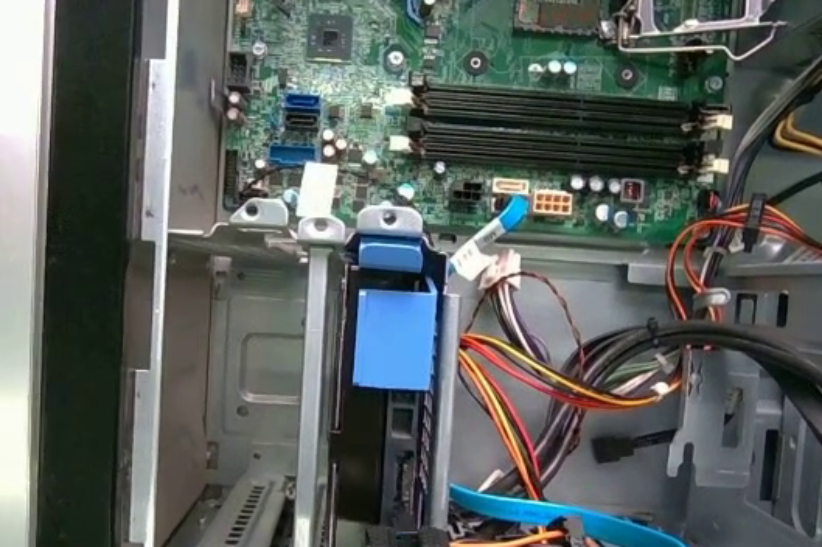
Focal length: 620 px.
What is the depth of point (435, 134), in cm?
29.5
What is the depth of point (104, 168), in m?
0.144
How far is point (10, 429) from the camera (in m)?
0.323
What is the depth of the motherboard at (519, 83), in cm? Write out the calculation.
Physical size ≈ 24.2 cm
Endpoints: (227, 68), (723, 94)
Apparent size = √((723 − 227)² + (94 − 68)²) = 497 px
Depth = focal length × physical size ÷ apparent size = 620 × 24.2 ÷ 497 = 30.2 cm
